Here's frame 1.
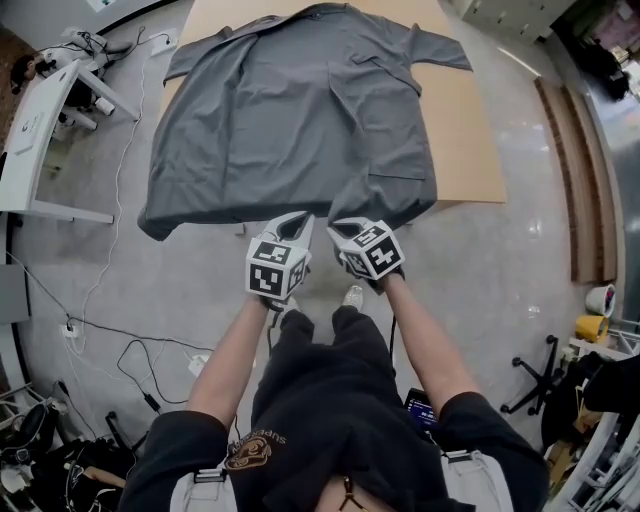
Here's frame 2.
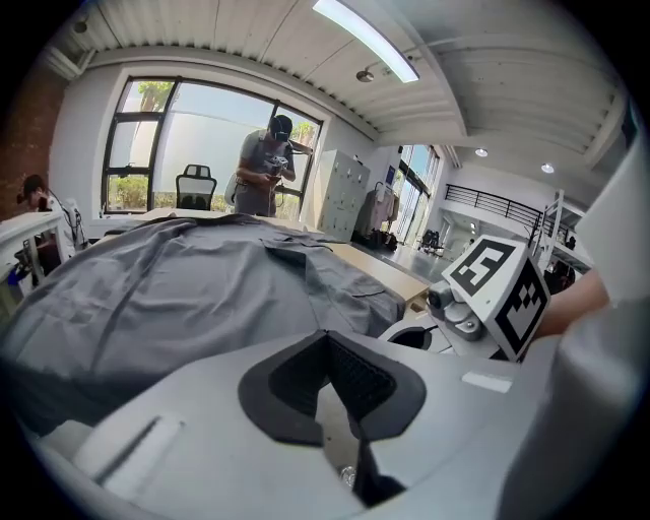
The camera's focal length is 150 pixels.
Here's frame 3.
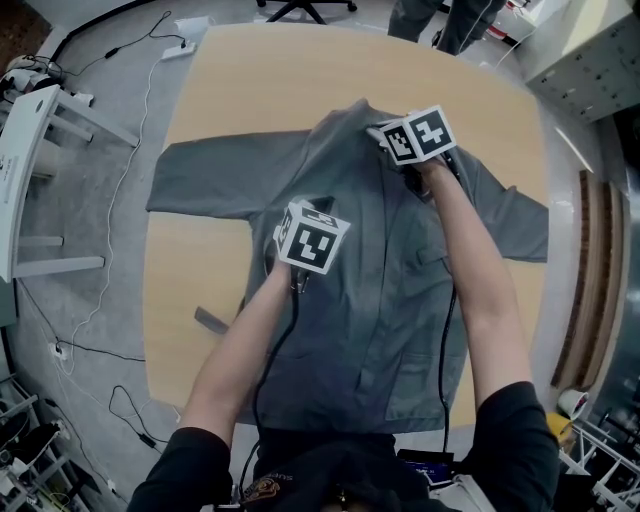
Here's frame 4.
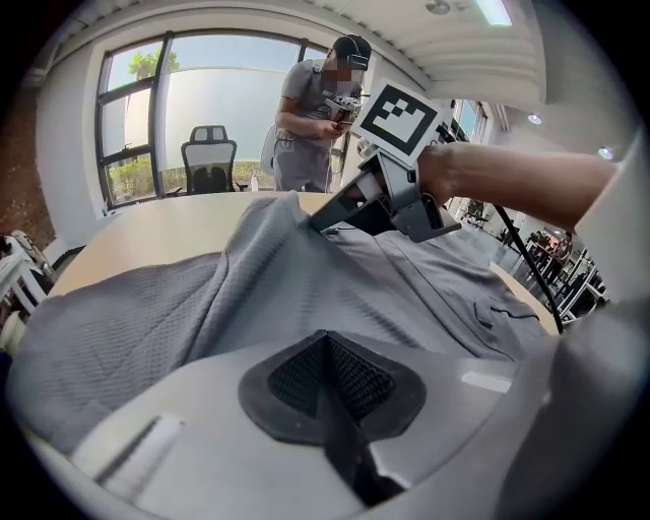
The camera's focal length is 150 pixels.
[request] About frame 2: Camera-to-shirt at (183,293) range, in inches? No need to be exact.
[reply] 7 in
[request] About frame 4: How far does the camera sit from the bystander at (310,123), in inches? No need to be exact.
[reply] 23 in
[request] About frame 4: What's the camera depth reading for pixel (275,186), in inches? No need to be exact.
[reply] 38 in
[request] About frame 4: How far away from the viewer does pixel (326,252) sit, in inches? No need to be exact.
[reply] 7 in
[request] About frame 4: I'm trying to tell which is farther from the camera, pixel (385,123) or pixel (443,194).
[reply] pixel (443,194)
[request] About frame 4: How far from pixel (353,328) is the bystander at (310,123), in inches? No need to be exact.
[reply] 33 in
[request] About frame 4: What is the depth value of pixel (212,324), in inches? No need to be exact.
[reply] 4 in
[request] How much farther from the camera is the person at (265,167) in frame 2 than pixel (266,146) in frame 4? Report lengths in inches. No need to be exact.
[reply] 10 in
